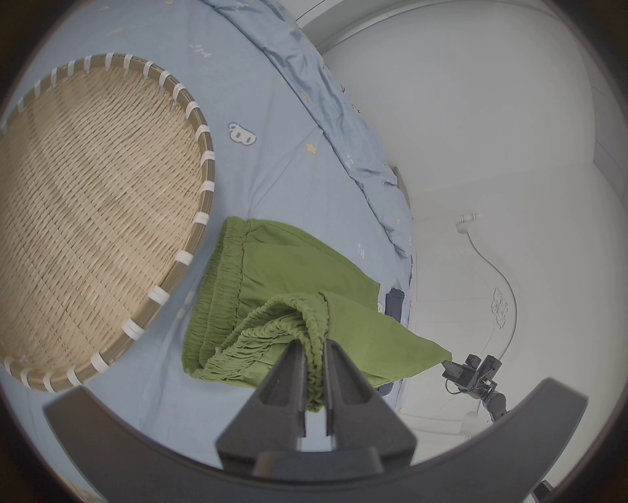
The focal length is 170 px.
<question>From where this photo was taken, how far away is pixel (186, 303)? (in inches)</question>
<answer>5.8 inches or so.</answer>
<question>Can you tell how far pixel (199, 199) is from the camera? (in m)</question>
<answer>It's roughly 0.112 metres from the lens.</answer>
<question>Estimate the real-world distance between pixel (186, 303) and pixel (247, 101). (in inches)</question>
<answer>roughly 13.3 inches</answer>
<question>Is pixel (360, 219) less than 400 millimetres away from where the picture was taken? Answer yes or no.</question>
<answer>no</answer>
